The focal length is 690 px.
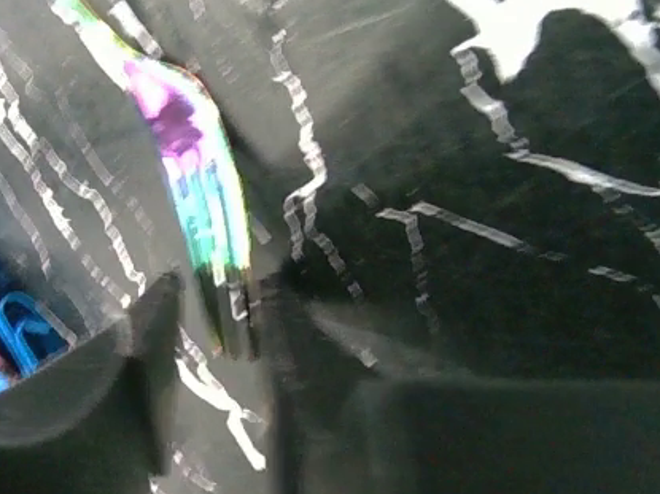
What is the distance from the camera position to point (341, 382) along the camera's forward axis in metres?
0.086

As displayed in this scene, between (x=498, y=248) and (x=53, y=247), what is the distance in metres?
0.155

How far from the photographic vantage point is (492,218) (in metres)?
0.107

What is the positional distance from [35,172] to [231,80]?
0.097m

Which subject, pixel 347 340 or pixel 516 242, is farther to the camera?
pixel 347 340

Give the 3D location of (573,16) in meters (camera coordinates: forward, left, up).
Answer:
(0.082, -0.028, 0.027)

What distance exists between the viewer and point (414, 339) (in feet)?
0.442

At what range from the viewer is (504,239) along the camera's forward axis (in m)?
0.108

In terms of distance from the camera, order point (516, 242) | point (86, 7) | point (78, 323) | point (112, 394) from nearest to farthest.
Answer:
1. point (112, 394)
2. point (516, 242)
3. point (86, 7)
4. point (78, 323)

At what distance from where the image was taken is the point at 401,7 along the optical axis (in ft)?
0.307

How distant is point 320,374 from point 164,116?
0.218 feet

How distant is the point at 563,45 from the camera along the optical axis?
0.278ft

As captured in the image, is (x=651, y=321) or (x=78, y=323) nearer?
(x=651, y=321)

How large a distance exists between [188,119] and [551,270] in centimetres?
6.9

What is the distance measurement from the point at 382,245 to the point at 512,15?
0.163 ft

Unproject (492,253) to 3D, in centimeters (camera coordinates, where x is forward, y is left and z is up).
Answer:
(11.1, -2.5, -0.1)

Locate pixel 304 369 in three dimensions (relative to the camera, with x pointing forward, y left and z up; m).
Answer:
(0.091, 0.004, -0.016)

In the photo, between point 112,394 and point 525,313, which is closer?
point 112,394

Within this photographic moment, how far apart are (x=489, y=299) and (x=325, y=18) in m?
0.053

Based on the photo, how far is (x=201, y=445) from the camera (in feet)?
0.778

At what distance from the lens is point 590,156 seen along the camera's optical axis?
3.61 inches

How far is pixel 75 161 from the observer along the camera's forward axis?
6.77 inches

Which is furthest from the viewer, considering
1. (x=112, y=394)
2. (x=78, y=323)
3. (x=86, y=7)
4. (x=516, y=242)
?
(x=78, y=323)
